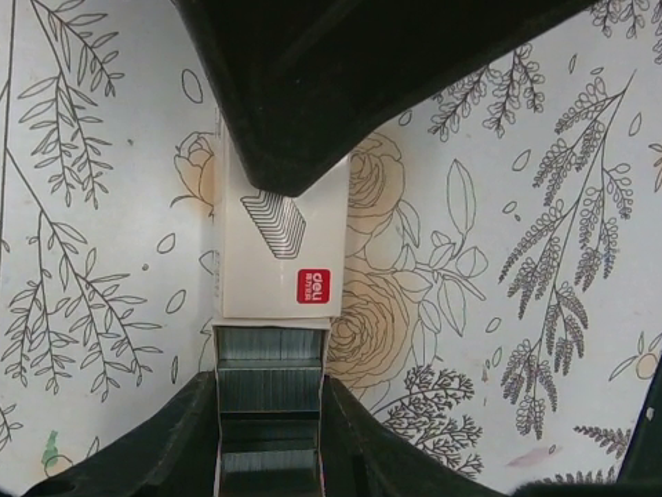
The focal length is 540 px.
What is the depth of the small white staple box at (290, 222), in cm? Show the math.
Actual size ≈ 3.1 cm
Endpoints: (215, 222), (345, 222)
Size in the image = 345 - 215 = 130 px
Distance = focal length * actual size / size in the image = 540 * 3.1 / 130 = 12.9 cm
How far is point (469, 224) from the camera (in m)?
0.15
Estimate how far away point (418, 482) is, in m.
0.08
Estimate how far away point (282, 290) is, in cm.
13.1
